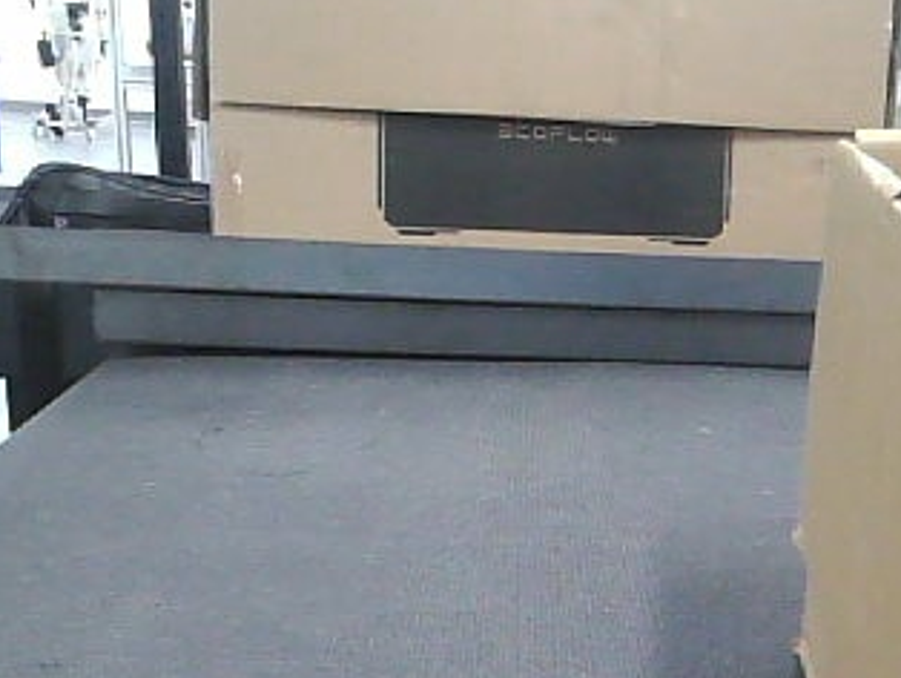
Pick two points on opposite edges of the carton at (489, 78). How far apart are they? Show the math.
Actual size ≈ 45.3 cm
Edge pixels: (208, 67), (885, 95)
Size in the image = sqrt((885 - 208)^2 + (95 - 67)^2) = 678 px
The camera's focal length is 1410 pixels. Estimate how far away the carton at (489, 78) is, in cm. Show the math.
Distance from the camera = focal length * actual size / size in the image = 1410 * 45.3 / 678 = 94.2 cm
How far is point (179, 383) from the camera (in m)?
0.92
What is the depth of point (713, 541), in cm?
66.6
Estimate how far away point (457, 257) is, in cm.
95.9
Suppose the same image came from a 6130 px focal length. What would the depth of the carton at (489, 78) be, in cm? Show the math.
Distance from the camera = focal length * actual size / size in the image = 6130 * 45.3 / 678 = 409.6 cm
